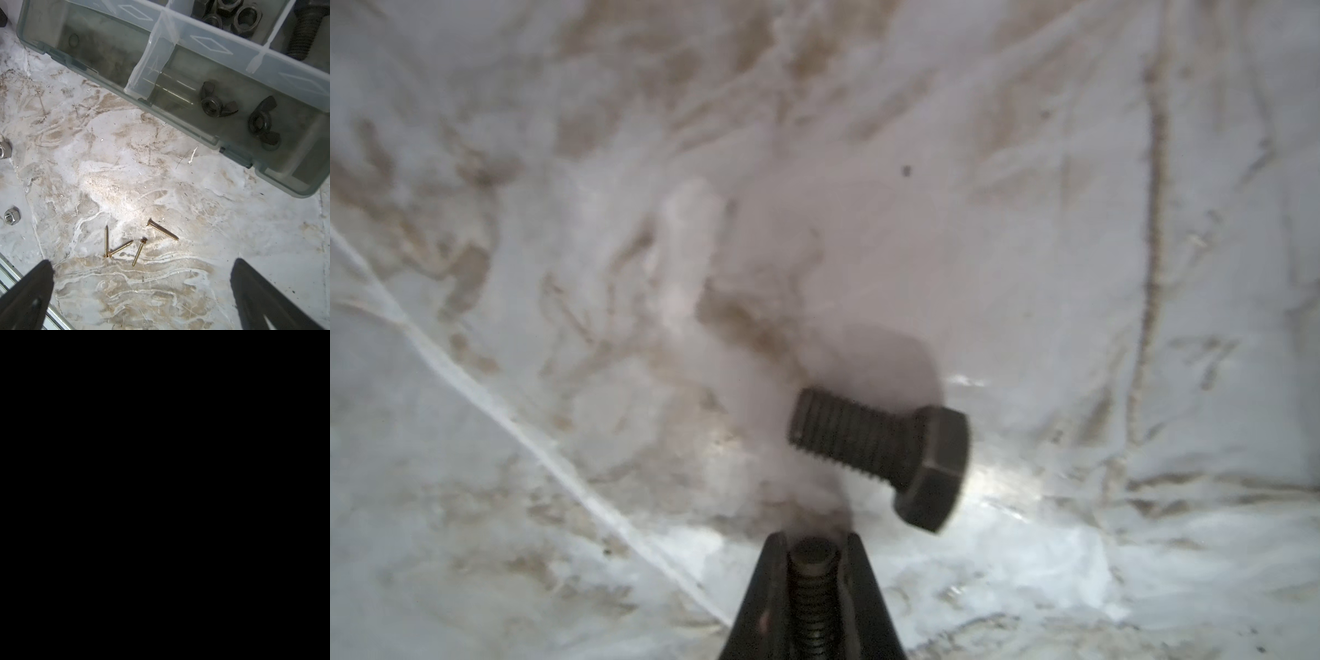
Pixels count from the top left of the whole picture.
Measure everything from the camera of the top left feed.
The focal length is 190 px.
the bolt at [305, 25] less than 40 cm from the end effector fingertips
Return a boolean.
True
